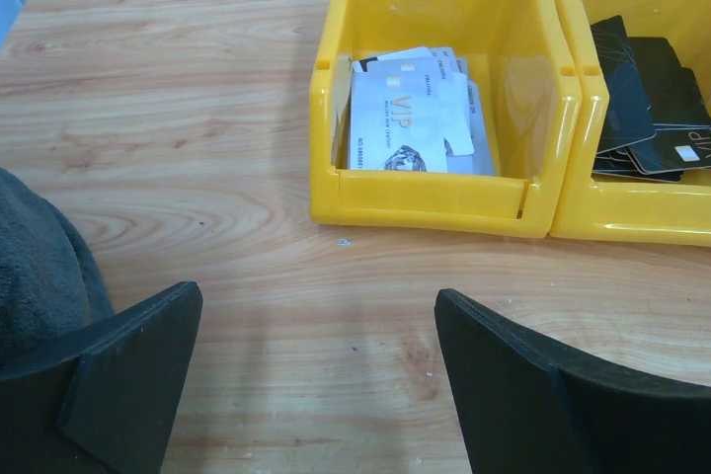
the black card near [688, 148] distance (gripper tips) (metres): 0.23
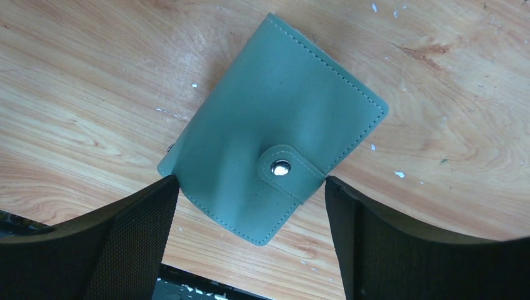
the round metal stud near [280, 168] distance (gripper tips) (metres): 0.03
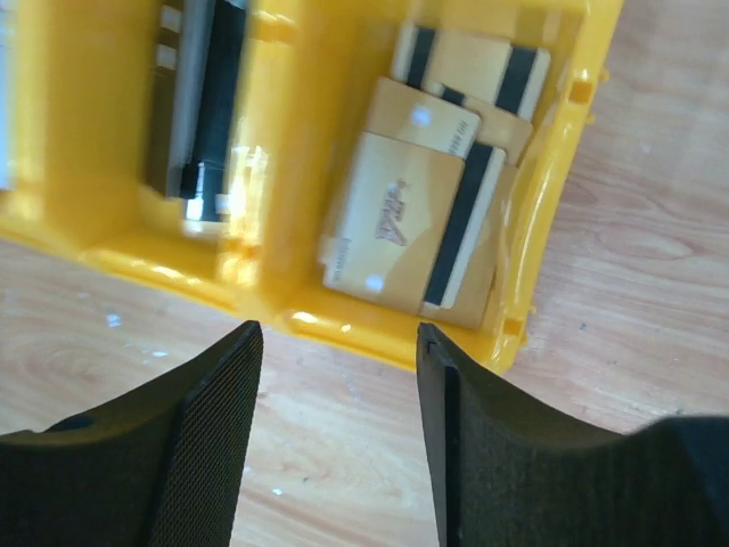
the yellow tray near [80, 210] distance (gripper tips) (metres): 0.19
